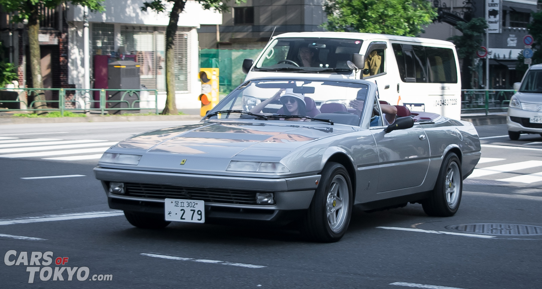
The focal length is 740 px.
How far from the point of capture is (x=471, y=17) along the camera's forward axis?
49.1 meters

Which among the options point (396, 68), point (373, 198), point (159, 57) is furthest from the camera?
point (159, 57)

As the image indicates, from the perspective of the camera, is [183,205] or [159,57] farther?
[159,57]

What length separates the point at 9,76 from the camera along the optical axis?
28.5 metres

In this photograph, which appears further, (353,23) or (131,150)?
(353,23)

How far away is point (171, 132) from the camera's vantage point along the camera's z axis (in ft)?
21.2

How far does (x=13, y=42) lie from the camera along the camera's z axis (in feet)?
98.3

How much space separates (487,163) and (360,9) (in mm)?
16189

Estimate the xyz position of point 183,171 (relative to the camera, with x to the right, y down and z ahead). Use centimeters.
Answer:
(-66, 21, 553)

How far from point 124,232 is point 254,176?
1.58 m

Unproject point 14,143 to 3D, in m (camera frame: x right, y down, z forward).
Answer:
(-5.54, -0.03, 15.91)

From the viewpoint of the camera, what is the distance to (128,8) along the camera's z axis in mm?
31484

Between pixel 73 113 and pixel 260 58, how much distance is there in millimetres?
12918

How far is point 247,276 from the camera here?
15.5ft

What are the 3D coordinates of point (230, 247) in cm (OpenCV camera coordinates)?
(-31, 80, 572)

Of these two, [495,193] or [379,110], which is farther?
[495,193]

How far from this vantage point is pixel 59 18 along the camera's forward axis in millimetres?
30078

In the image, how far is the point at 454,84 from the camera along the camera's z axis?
17.1 m

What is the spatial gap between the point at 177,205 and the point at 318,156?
3.77 feet

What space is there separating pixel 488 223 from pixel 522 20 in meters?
49.9

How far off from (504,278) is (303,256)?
1421 millimetres

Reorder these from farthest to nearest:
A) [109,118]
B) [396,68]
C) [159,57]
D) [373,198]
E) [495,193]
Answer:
[159,57] > [109,118] > [396,68] > [495,193] > [373,198]

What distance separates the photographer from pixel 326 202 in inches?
230
